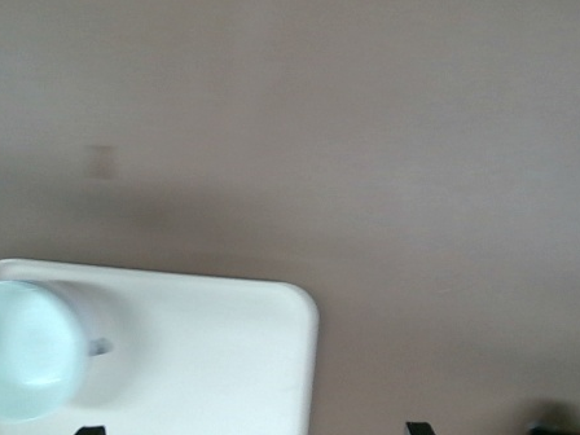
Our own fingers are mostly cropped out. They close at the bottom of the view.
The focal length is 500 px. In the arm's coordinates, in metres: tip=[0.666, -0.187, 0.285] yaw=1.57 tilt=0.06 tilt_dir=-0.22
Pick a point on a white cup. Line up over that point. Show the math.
White cup: pixel (11, 347)
Where the gripper would land: (283, 264)
Gap right in the picture: about -0.247 m
Gap up in the picture: about -0.068 m
Picture right, in the arm's axes = (cos(yaw), sin(yaw)) = (cos(1.57), sin(1.57)) = (0.001, 1.000)
Picture up, in the arm's axes = (-sin(yaw), cos(yaw)) = (-1.000, 0.001)
Move = gap right * picture right + gap up * picture up = -0.247 * (0.001, 1.000) + (-0.068) * (-1.000, 0.001) = (0.068, -0.247) m
Target = tip + move = (0.666, -0.187) + (0.068, -0.247) = (0.734, -0.434) m
Distance to move = sqrt(0.068^2 + (-0.247)^2) = 0.256 m
Lined up before moving (within 0.02 m)? 0.256 >= 0.02, so no
